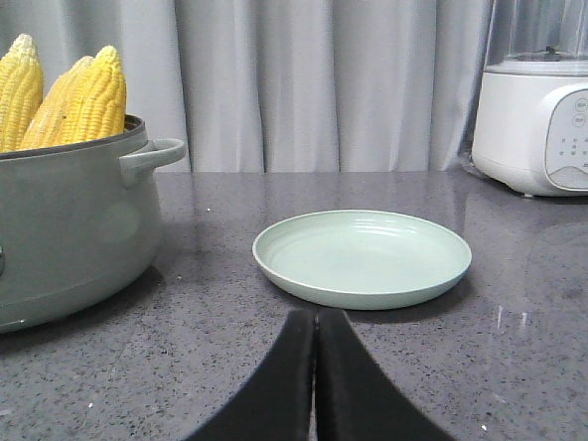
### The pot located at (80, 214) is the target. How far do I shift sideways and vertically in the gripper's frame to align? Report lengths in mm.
164 millimeters to the left, 48 millimeters down

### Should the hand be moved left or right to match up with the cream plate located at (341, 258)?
right

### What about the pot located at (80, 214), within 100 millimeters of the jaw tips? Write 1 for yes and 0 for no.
0

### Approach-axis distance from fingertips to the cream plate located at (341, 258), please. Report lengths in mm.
336 millimeters

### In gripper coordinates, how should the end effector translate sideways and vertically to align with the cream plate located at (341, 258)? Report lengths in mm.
27 millimeters to the right, 133 millimeters down

